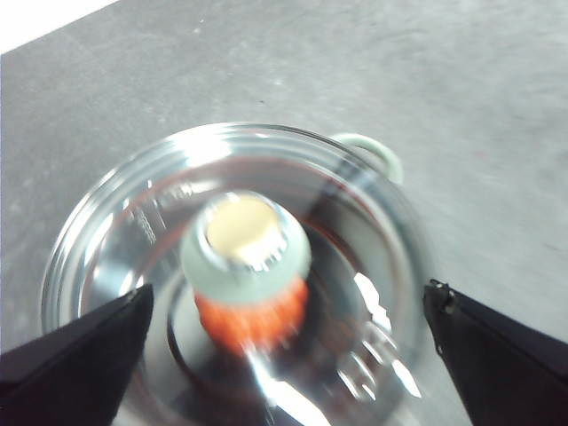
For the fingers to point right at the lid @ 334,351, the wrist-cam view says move down.
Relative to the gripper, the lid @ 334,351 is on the right.
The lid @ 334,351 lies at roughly 12.8 inches from the camera.
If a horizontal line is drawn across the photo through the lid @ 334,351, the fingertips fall above it.
